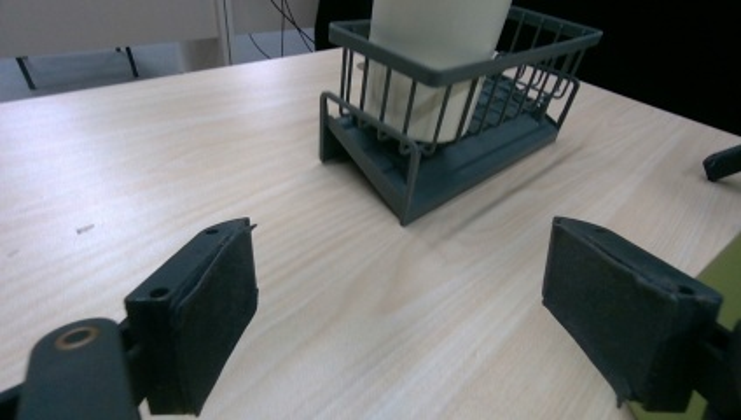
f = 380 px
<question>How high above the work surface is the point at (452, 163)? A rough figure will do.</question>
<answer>20 millimetres.</answer>
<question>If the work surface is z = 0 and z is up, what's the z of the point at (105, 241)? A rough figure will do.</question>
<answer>0 millimetres.</answer>
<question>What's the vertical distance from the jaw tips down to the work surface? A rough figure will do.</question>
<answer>91 millimetres.</answer>
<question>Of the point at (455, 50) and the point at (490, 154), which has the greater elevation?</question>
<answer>The point at (455, 50).</answer>
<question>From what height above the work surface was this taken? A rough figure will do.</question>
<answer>166 millimetres.</answer>
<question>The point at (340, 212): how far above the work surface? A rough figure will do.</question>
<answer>0 millimetres.</answer>
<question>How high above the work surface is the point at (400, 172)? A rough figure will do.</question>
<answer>23 millimetres.</answer>
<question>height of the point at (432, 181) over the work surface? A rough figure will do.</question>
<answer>18 millimetres.</answer>
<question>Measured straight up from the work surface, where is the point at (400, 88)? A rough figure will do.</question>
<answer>82 millimetres.</answer>
